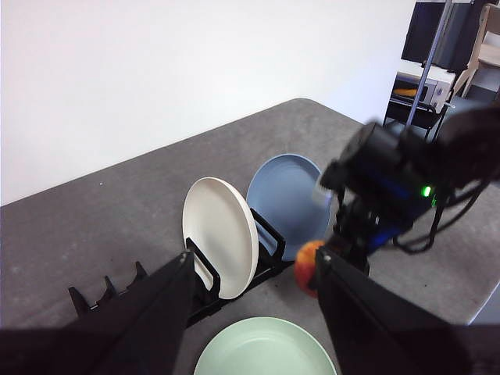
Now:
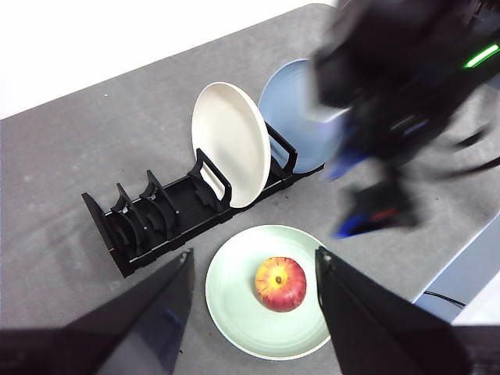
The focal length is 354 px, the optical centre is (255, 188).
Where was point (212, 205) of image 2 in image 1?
[200, 296]
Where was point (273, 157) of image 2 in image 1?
[262, 245]
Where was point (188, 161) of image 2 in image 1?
[178, 249]
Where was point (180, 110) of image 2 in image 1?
[172, 197]
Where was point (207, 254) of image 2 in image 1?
[194, 351]
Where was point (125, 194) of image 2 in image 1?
[112, 287]
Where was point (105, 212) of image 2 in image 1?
[91, 306]
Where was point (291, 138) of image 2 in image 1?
[278, 226]
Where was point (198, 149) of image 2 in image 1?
[187, 238]
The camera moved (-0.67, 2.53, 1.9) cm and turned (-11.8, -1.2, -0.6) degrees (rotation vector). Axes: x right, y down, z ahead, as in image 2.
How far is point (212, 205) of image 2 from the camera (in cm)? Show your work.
Same point in image 1: (200, 296)
Lens distortion: small
With the camera's turn undone = (200, 296) rotated by (11.8, 1.2, 0.6) degrees = (209, 219)
Shift in y = 219 - 205 = 14 px
Pixels from centre = 219 - 188 = 31 px
Depth = (focal length * move down - pixels from centre * move ahead) / shift = (354 * 2.53 - 31 * 1.9) / 14 = (895.62 - 58.9) / 14 = 836.72 / 14 = 59.8 cm
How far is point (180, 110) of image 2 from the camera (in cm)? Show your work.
Same point in image 1: (172, 197)
Lens distortion: small
With the camera's turn undone = (172, 197) rotated by (11.8, 1.2, 0.6) degrees = (179, 123)
Shift in y = 123 - 110 = 13 px
Pixels from centre = 123 - 188 = -65 px
Depth = (focal length * move down - pixels from centre * move ahead) / shift = (354 * 2.53 - (-65) * 1.9) / 13 = (895.62 - (-123.5)) / 13 = 1019.12 / 13 = 78.4 cm
